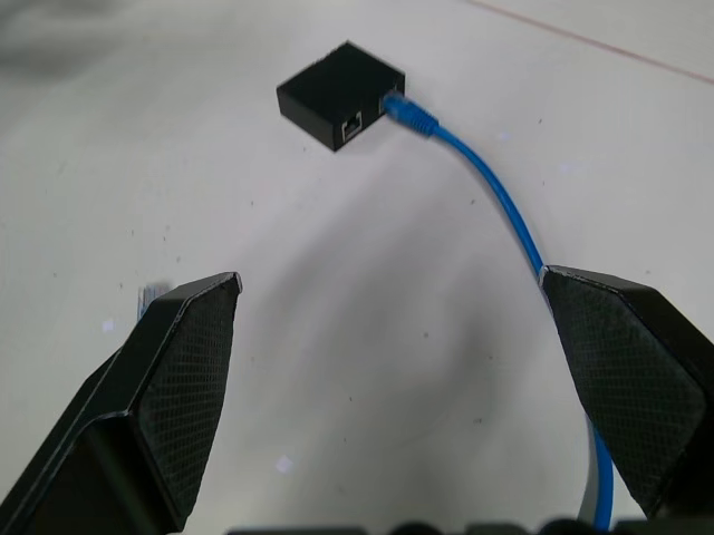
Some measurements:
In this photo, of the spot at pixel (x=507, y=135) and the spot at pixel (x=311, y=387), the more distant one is the spot at pixel (x=507, y=135).
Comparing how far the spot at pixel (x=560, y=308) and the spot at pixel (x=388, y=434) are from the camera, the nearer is the spot at pixel (x=560, y=308).
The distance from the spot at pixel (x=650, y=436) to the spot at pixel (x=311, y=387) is 11.8 cm.
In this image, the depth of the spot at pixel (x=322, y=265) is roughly 19.3 cm.
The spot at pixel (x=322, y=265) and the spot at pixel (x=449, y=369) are 6.8 cm apart.
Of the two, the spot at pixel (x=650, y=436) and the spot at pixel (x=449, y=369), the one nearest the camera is the spot at pixel (x=650, y=436).
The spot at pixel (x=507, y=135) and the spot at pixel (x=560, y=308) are 15.2 cm apart.
